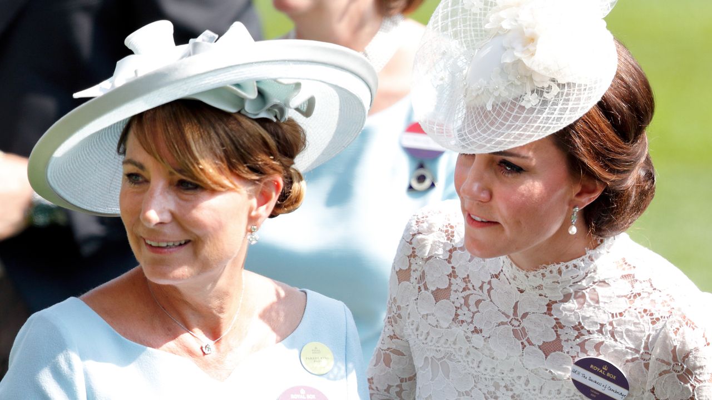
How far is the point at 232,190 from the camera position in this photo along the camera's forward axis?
16.5 feet

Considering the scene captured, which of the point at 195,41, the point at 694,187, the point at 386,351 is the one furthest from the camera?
the point at 694,187

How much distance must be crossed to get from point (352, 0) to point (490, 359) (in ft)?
6.49

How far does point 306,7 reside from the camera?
768 cm

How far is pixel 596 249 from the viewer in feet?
20.5

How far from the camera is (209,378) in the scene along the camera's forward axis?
5.30 metres

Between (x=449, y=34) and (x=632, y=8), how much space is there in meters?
27.6

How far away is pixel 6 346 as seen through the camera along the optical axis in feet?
22.4

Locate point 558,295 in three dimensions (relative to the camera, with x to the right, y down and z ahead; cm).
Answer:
(69, 32, 636)

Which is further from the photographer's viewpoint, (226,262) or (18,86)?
(18,86)

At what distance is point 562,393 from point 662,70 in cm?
2172

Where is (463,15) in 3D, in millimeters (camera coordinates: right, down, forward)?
(335, -579, 5844)

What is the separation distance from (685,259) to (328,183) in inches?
396

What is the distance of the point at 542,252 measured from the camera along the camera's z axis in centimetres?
627

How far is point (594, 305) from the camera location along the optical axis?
6.28 metres

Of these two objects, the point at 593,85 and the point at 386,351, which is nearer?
the point at 593,85

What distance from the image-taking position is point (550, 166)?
5.77 meters

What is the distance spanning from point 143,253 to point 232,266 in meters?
0.60

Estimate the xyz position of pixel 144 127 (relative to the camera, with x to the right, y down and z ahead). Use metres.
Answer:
(-0.55, -0.19, 4.90)

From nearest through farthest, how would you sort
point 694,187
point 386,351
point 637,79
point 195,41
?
point 195,41, point 637,79, point 386,351, point 694,187

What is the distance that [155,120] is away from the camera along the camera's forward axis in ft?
16.0

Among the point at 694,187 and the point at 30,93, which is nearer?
the point at 30,93

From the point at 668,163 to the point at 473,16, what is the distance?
56.3ft
